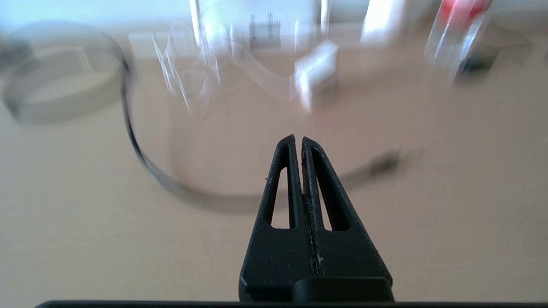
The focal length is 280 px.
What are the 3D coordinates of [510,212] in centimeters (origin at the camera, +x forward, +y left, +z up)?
(29.6, -25.2, -5.8)

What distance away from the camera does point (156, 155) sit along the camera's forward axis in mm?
375

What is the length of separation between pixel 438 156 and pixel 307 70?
0.847ft

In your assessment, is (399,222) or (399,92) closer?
(399,222)

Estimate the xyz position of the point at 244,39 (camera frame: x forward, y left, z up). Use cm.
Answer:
(57.9, 6.1, 24.5)

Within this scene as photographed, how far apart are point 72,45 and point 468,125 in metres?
0.758

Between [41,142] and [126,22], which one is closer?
[41,142]

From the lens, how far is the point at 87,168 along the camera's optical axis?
36.4 cm

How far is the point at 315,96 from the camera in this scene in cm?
44.9

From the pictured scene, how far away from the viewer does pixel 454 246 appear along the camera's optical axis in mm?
275

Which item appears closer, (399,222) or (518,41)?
(399,222)

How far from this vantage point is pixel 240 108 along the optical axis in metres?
0.435

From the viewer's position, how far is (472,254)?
269mm

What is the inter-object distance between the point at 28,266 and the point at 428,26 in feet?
2.279

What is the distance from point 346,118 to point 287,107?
0.090m

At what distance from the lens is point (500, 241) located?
0.276 m

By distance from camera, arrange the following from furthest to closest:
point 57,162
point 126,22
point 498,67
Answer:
point 126,22, point 498,67, point 57,162

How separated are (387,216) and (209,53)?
1.463ft

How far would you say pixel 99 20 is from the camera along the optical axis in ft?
1.916

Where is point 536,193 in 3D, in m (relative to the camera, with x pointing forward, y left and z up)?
(0.310, -0.294, -0.040)

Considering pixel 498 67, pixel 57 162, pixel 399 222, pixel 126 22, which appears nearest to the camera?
pixel 399 222

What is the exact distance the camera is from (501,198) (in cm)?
30.8
